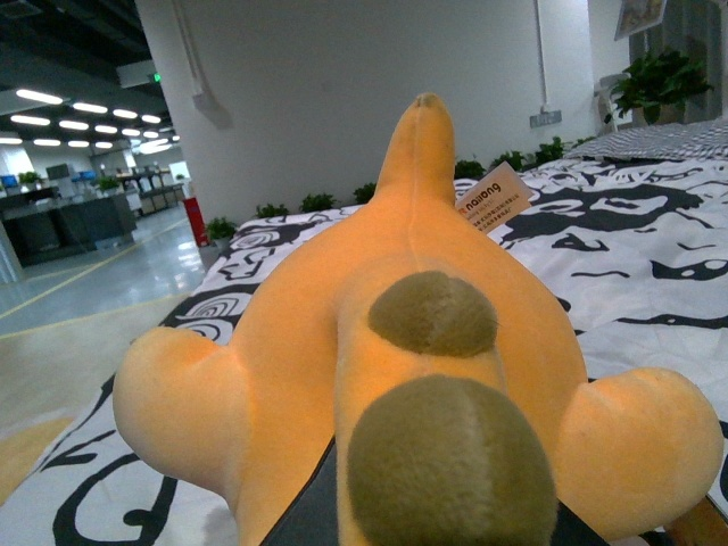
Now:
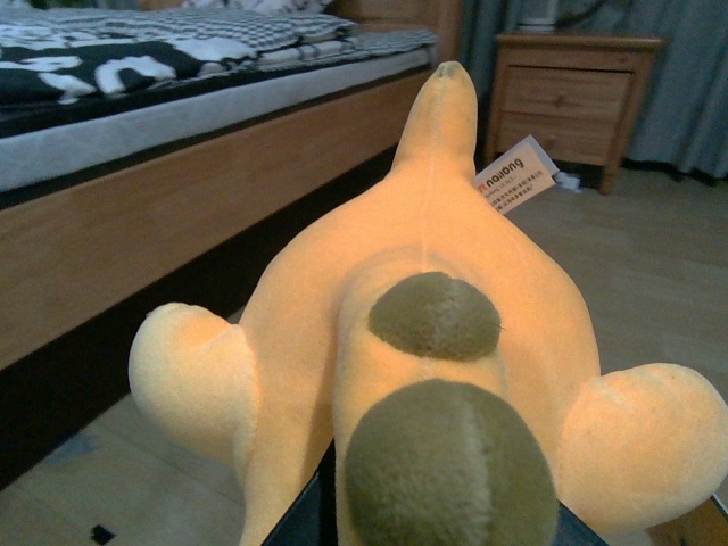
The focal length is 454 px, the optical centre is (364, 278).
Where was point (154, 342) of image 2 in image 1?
moved
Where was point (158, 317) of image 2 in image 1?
moved
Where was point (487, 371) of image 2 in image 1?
on the gripper
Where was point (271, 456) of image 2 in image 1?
moved
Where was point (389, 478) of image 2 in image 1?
on the gripper
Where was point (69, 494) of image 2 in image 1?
out of view
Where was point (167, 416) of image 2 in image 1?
moved
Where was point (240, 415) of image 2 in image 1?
moved
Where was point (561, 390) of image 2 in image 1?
moved
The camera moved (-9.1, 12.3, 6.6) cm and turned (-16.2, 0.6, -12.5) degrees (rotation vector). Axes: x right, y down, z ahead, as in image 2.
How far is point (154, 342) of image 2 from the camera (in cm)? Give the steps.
Match in image 1: it moved, so can't triangulate
Depth ≈ 13.9 cm
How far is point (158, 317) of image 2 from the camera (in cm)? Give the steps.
Match in image 1: it moved, so can't triangulate
Depth ≈ 14.8 cm
